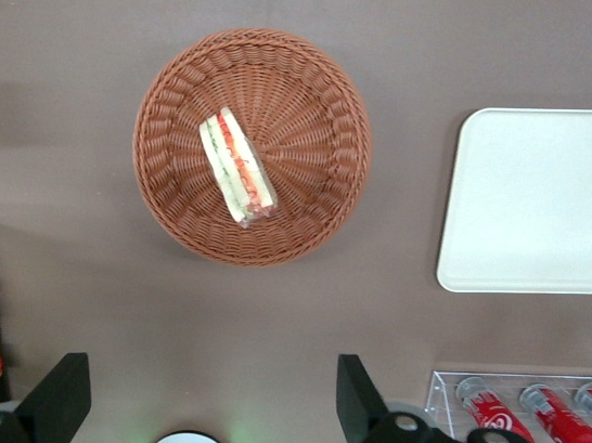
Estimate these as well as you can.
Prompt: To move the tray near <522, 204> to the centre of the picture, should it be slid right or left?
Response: left

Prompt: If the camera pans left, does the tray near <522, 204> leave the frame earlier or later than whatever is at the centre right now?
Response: earlier

